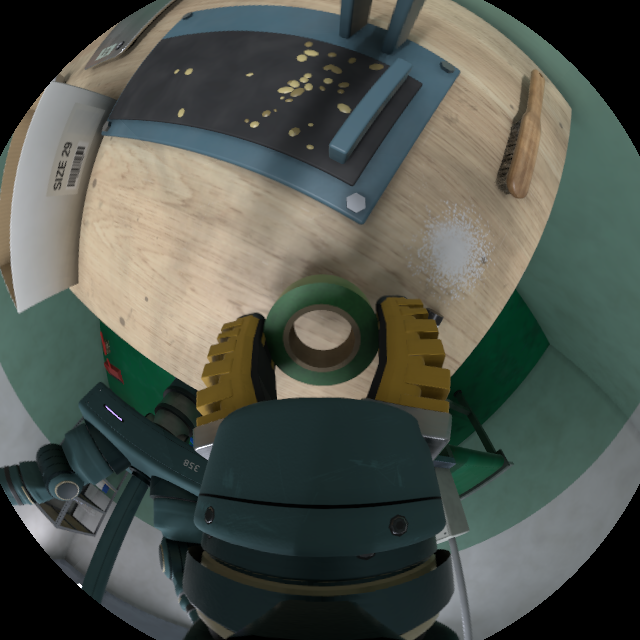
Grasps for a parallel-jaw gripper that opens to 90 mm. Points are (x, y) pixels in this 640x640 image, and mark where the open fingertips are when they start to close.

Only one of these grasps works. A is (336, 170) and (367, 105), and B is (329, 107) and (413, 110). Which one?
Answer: B

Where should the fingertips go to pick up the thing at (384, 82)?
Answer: [[347, 98], [393, 122]]

